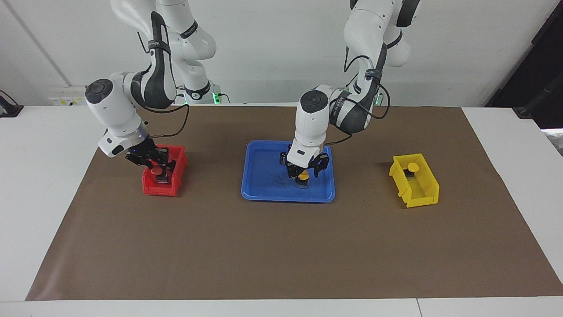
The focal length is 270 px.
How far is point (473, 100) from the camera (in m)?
2.127
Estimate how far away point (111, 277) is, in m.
0.809
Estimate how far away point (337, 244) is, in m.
0.881
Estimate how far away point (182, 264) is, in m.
0.837
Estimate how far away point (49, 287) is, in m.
0.788
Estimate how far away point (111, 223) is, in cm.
90.7
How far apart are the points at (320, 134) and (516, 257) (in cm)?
77.6
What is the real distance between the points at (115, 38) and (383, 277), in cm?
185.0
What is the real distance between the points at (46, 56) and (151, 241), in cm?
157.5
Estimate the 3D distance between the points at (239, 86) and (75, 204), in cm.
125.9
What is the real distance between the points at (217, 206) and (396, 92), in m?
1.663
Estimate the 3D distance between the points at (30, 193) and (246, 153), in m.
0.779
